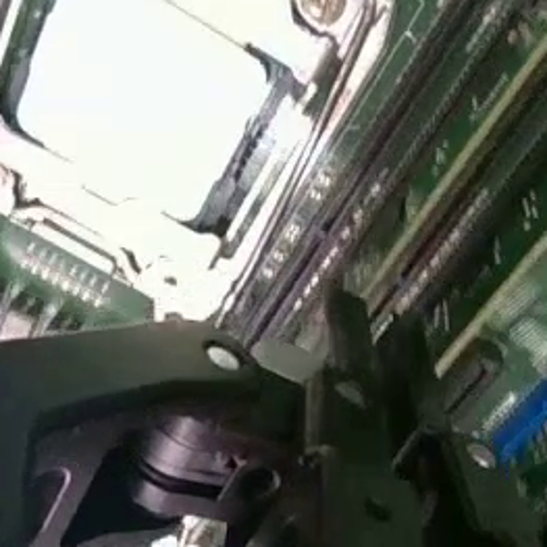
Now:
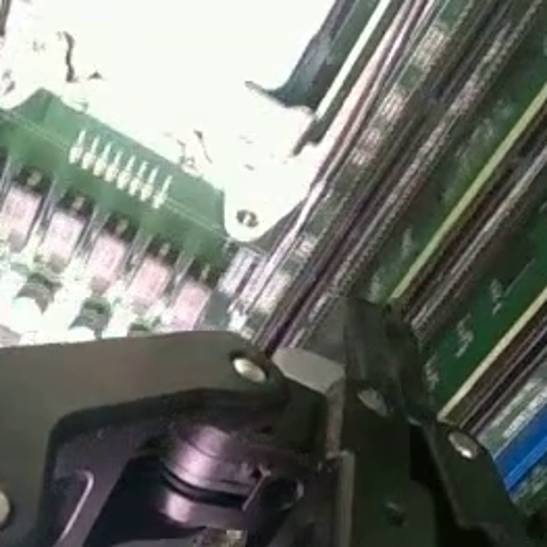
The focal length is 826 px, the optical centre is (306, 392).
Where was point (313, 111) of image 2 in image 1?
[221, 236]
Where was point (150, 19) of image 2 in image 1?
[81, 161]
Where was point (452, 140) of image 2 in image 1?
[346, 259]
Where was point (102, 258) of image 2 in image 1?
hidden
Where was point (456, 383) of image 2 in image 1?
hidden
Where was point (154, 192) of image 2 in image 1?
[94, 295]
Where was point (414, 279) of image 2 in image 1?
hidden
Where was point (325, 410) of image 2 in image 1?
moved
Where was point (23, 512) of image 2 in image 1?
on the gripper
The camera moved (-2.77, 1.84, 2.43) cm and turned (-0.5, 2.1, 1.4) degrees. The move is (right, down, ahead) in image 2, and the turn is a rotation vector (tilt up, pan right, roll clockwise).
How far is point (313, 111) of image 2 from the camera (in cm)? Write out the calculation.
Same point in image 1: (221, 236)
Lens distortion: small
Without the rotation = (221, 236) rotated by (0.5, -2.1, -1.4) degrees = (186, 230)
Disparity in x = 186 - 313 = -127 px
Pixels from centre = 186 - 306 = -120 px
Depth = (focal length * move right - pixels from centre * move ahead) / disparity = (826 * (-2.77) - (-120) * 2.43) / (-127) = (-2288.02 - (-291.6)) / (-127) = -1996.42 / (-127) = 15.7 cm
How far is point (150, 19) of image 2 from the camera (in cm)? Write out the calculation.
Same point in image 1: (81, 161)
Lens distortion: small
Without the rotation = (81, 161) rotated by (0.5, -2.1, -1.4) degrees = (42, 157)
Disparity in y = 157 - 19 = 138 px
Pixels from centre = 157 - 392 = -235 px
Depth = (focal length * move down - pixels from centre * move ahead) / disparity = (826 * 1.84 - (-235) * 2.43) / 138 = (1519.84 - (-571.05)) / 138 = 2090.89 / 138 = 15.2 cm
